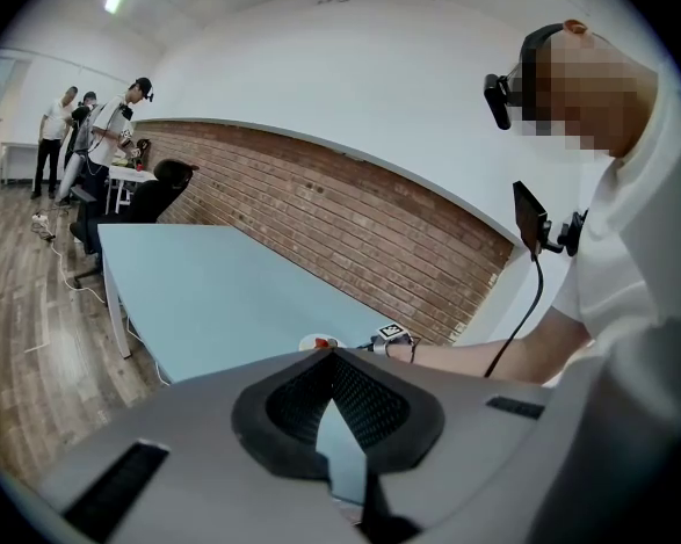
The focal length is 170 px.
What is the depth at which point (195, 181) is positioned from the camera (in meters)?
1.110

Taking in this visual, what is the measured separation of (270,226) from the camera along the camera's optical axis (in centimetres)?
99.9

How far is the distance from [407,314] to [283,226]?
0.849 meters

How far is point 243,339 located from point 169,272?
0.334 m

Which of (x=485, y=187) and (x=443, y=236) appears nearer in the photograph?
(x=485, y=187)

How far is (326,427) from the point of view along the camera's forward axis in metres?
0.278

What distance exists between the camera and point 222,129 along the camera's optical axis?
97.9 centimetres

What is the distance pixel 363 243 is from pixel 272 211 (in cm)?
58.3

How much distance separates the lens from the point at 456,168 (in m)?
0.610

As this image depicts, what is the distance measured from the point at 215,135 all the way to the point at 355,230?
142.4 centimetres

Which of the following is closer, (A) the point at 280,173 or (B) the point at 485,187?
(B) the point at 485,187

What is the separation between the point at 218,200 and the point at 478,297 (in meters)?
1.764

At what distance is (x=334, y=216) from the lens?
90.1 centimetres

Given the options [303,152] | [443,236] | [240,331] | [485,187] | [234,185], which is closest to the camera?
[240,331]

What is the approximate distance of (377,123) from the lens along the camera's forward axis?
651 millimetres

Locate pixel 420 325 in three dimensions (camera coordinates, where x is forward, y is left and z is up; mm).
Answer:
(873, -424, -284)

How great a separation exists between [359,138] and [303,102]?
0.411 m

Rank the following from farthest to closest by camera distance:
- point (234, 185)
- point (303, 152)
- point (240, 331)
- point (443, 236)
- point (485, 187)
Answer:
1. point (234, 185)
2. point (303, 152)
3. point (443, 236)
4. point (485, 187)
5. point (240, 331)

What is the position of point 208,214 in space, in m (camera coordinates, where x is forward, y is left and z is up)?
(1.112, 1.019, 0.443)

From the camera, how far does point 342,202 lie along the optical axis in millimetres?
880

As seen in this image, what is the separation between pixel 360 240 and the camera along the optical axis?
0.889 m

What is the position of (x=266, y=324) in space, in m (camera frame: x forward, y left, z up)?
(0.465, 0.209, -0.150)

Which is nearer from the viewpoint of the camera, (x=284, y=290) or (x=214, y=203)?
(x=284, y=290)
